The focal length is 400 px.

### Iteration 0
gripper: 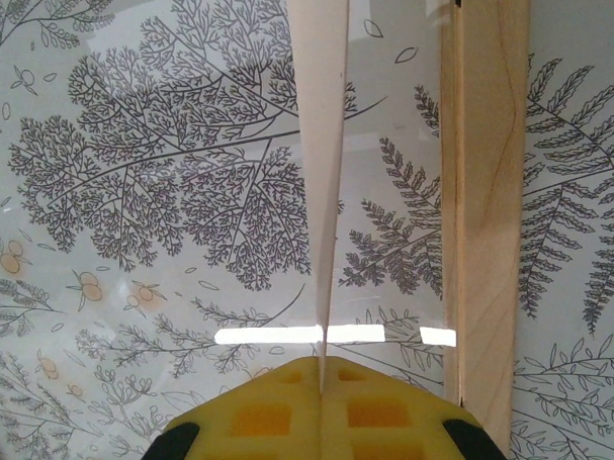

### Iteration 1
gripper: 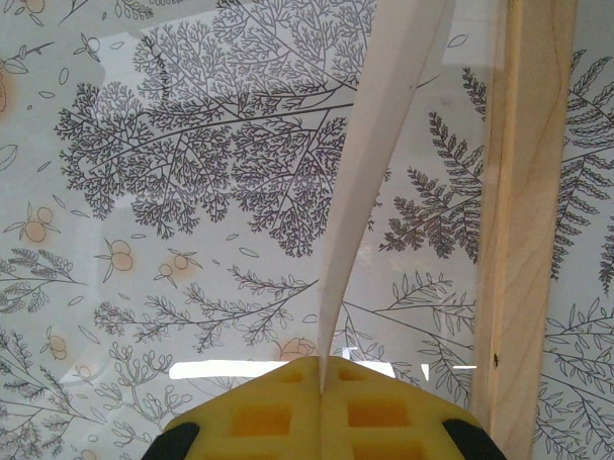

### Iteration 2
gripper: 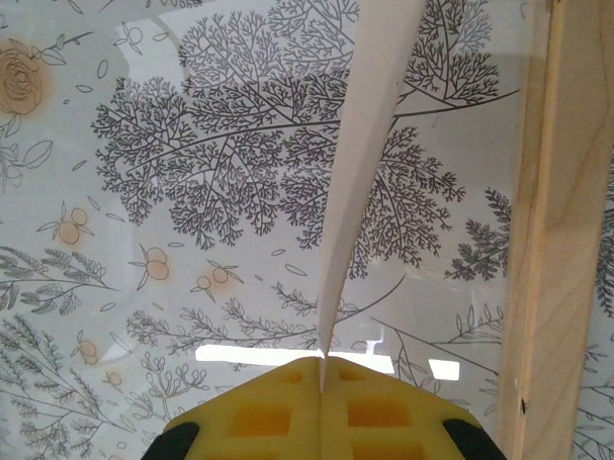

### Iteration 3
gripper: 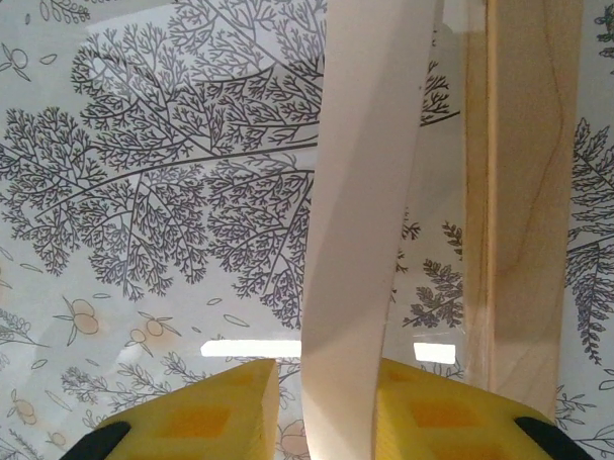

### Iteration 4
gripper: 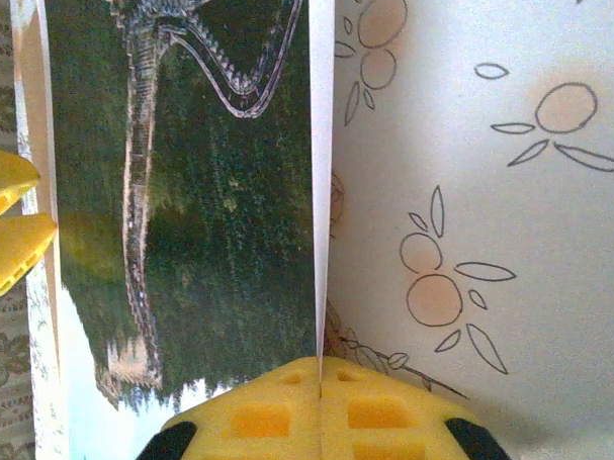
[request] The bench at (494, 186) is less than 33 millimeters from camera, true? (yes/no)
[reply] no
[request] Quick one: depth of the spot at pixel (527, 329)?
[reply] ~68 millimeters
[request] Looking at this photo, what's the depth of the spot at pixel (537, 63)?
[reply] ~64 millimeters
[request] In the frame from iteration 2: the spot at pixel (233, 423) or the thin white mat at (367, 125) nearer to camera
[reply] the spot at pixel (233, 423)
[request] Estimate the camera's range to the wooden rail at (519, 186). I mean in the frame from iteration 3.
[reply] ~87 millimeters
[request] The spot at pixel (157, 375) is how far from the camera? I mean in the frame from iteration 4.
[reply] ~182 millimeters
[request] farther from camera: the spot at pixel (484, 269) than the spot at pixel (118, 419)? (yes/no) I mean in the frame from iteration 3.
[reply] yes
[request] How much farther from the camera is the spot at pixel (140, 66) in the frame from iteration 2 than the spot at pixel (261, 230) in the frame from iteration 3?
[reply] 29 millimeters
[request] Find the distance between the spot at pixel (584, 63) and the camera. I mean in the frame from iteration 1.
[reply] ~126 millimeters
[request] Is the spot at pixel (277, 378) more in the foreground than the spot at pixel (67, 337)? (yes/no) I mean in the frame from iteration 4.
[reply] yes
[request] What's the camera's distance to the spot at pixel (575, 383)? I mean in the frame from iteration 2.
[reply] ~129 millimeters
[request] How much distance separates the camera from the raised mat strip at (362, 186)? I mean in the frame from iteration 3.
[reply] ~76 millimeters
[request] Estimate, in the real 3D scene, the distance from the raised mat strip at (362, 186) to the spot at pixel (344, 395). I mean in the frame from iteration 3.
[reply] ~46 millimeters
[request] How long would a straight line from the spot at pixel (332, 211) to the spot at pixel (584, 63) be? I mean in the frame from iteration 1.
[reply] ~98 millimeters
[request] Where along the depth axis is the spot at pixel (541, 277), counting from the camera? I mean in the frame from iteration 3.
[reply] ~93 millimeters
